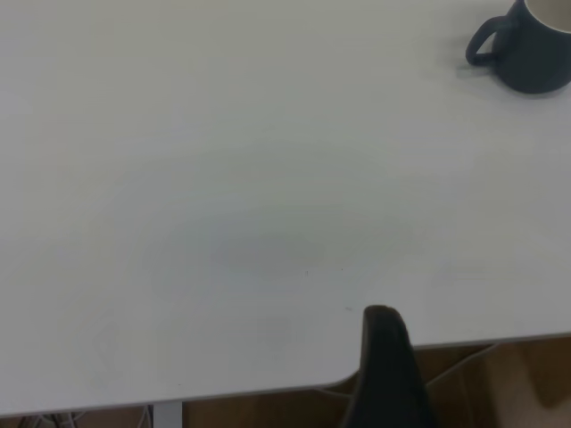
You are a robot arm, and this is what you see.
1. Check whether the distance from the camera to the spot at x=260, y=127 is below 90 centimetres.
Yes.
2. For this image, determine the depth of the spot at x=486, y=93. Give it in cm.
58.1 centimetres.
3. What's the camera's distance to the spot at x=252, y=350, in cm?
46.2 centimetres.
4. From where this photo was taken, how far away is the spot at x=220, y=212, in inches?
20.3 inches.
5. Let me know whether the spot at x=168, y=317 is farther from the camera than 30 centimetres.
Yes.
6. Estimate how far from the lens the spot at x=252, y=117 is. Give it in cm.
56.3 centimetres.
